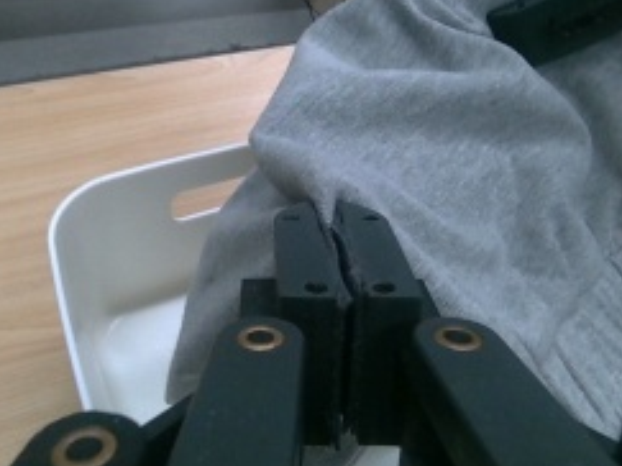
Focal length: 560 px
Of the sweatshirt @ [495, 167] and point [421, 382], the shallower in depth is point [421, 382].
The estimated depth of point [323, 6] from the camera is 184.3 centimeters.
The depth of point [149, 208] is 27.8 centimeters.
The straight-line distance between the sweatshirt @ [495, 167] and point [423, 326] is 11.2 centimeters.
Measured from the camera, point [423, 326] is 7.5 centimeters away.
The distance separating point [346, 341] and point [546, 24] is roughly 15.2 centimeters.
The distance from the camera to point [206, 101] is 46.8 centimeters.
